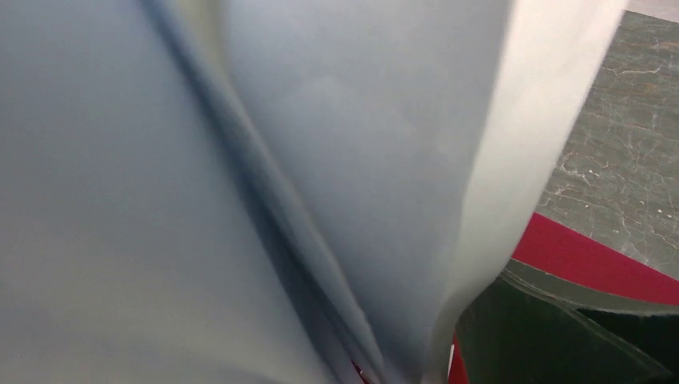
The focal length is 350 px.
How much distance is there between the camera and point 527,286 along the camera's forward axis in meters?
0.08

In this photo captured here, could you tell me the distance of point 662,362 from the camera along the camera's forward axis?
0.05 meters

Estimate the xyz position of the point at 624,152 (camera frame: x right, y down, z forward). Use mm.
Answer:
(282, -41, 337)

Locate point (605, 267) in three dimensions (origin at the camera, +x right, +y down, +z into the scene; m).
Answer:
(0.215, 0.060, 0.275)

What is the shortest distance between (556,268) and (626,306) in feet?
0.83

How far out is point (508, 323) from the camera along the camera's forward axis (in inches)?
3.41

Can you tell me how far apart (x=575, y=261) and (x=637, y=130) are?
17.8 centimetres

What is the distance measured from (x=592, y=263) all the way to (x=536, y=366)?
262 mm

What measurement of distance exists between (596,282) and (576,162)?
128 millimetres

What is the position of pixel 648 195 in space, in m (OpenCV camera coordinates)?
(0.278, 0.002, 0.307)

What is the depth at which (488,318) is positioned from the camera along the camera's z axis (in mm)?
99

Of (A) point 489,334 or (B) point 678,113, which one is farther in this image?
(B) point 678,113

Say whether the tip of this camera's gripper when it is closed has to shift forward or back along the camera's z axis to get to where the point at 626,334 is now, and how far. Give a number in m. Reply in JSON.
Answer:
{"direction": "back", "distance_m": 0.098}

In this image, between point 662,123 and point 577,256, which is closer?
point 577,256

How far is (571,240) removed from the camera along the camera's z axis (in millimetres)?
292

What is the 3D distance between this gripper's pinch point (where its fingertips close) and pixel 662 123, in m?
0.40

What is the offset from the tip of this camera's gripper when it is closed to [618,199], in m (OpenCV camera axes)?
(0.254, -0.012, 0.159)

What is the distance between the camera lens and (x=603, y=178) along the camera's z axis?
324 millimetres

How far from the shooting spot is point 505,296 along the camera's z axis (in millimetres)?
88

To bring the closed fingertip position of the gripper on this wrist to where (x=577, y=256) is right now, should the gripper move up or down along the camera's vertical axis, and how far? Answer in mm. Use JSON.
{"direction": "down", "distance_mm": 35}

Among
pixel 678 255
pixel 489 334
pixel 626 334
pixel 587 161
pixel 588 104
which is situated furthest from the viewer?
pixel 588 104

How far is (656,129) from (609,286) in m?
0.20

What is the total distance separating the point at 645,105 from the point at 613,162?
96 mm

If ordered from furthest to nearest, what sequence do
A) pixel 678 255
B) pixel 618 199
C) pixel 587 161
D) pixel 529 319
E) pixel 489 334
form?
pixel 587 161
pixel 618 199
pixel 678 255
pixel 489 334
pixel 529 319

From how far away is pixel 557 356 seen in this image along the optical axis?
0.220ft

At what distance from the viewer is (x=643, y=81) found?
0.39m

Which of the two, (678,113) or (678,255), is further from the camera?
(678,113)
